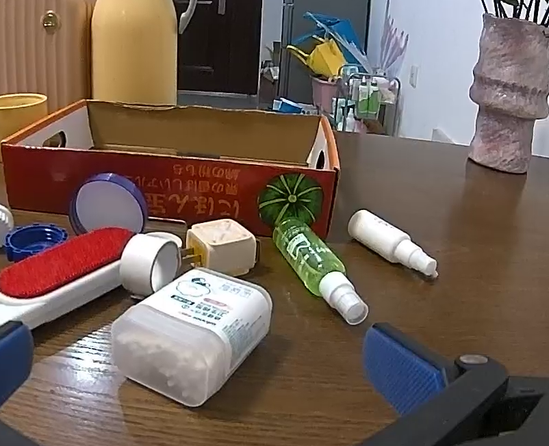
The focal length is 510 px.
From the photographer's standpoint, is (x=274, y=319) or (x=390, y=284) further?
(x=390, y=284)

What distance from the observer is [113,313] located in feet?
1.115

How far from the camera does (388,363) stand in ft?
0.404

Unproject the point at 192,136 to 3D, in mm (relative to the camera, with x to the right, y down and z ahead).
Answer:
(-108, -116, 669)

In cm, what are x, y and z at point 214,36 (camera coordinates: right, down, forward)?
(-55.6, -183.2, 475.8)

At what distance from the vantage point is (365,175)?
26.70 inches

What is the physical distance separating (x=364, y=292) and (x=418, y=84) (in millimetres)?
1792

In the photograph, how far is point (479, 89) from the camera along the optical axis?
2.453 feet

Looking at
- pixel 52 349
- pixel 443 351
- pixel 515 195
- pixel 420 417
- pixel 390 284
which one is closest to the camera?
pixel 420 417

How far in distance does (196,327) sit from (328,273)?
13.4 centimetres

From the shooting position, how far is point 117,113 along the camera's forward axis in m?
0.657

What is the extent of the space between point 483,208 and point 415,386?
55.2 cm

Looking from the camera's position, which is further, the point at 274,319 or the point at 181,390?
the point at 274,319

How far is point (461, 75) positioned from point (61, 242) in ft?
4.785

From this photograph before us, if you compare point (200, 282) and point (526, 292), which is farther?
point (526, 292)

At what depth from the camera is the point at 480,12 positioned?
1.350m

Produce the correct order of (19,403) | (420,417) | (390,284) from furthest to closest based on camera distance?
1. (390,284)
2. (19,403)
3. (420,417)

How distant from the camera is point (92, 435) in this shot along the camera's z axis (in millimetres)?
239

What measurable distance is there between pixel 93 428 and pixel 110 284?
0.129 metres

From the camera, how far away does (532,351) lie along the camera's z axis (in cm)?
34.3

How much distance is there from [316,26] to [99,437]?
2978 mm

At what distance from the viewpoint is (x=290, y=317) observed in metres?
0.362

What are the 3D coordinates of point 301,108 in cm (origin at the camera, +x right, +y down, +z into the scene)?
(17.9, -71.9, 316.8)
